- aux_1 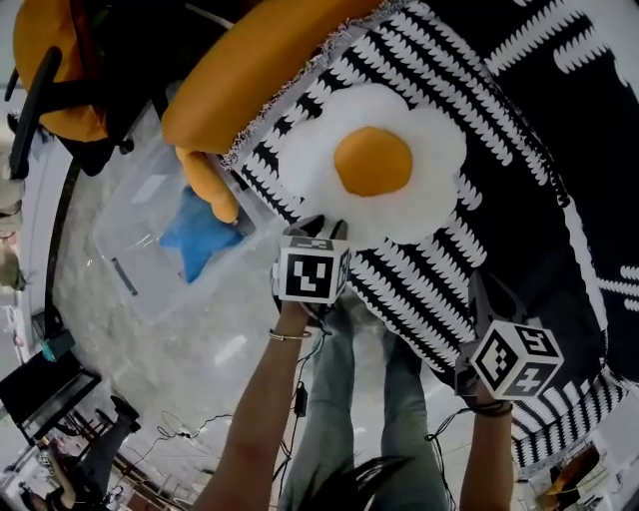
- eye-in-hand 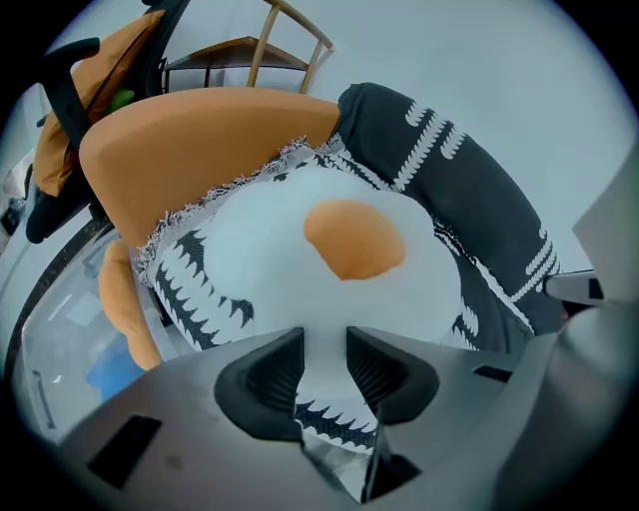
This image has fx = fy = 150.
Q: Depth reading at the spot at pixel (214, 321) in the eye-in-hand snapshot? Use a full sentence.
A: Seen from the camera, the spot at pixel (214, 321) in the eye-in-hand snapshot lies at a depth of 131 millimetres.
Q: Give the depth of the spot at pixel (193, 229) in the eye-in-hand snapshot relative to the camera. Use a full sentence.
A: The depth of the spot at pixel (193, 229) in the eye-in-hand snapshot is 170 millimetres.
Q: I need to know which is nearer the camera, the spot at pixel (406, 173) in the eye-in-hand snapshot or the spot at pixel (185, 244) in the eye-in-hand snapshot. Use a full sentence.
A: Weighing the spot at pixel (406, 173) in the eye-in-hand snapshot against the spot at pixel (185, 244) in the eye-in-hand snapshot for camera distance, the nearer is the spot at pixel (185, 244) in the eye-in-hand snapshot.
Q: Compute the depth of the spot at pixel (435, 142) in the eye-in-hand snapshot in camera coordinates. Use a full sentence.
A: The depth at the spot at pixel (435, 142) in the eye-in-hand snapshot is 301 millimetres.
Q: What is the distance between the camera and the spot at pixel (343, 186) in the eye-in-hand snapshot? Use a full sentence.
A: Looking through the camera, the spot at pixel (343, 186) in the eye-in-hand snapshot is about 215 millimetres away.
